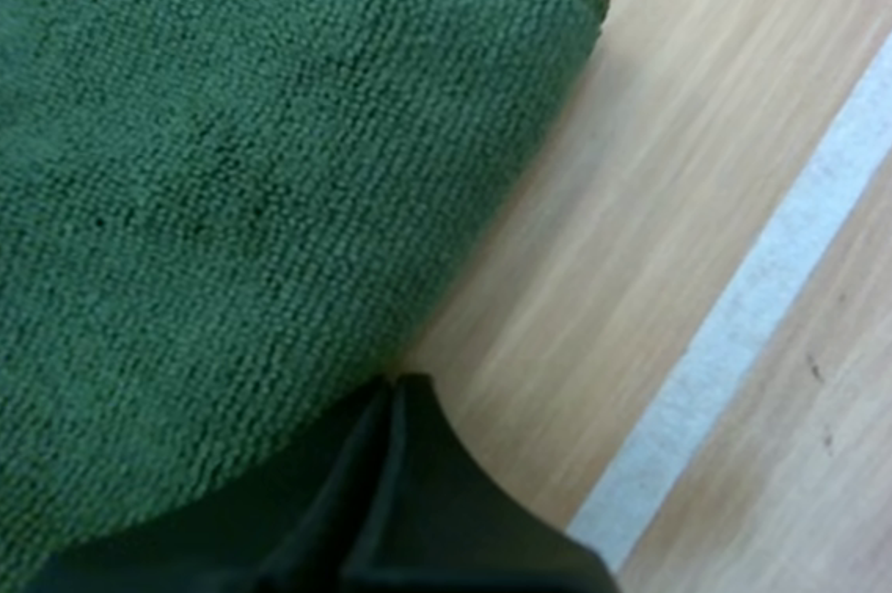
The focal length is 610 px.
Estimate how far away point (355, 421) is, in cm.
9.4
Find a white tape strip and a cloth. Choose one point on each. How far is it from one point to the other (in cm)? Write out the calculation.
White tape strip: pixel (699, 388), depth ≈ 11.9 cm
Cloth: pixel (263, 82), depth ≈ 10.5 cm
Gap across the image ≈ 9.8 cm
Depth gap = 11.9 - 10.5 = 1.4 cm
Straight-line distance = √(gap across the image² + depth gap²) = √(9.8² + 1.4²) = 9.9 cm
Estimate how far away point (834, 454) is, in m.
0.114
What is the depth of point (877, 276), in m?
0.118
